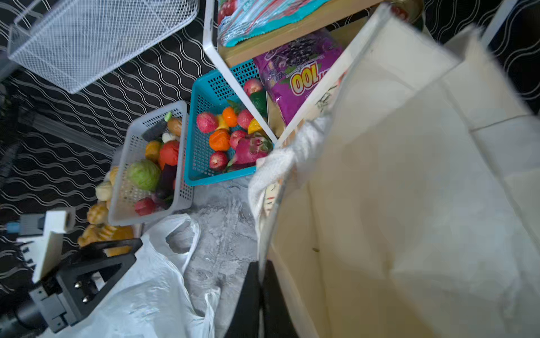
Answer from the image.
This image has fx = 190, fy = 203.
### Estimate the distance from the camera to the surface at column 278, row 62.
roughly 0.312 meters

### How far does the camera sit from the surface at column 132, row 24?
roughly 0.340 meters

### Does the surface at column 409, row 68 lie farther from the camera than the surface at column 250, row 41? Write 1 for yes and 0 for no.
0

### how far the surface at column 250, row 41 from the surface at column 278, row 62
roughly 0.117 meters

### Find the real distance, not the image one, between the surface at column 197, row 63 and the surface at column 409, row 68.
roughly 0.582 meters

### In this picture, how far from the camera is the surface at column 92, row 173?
roughly 0.812 meters

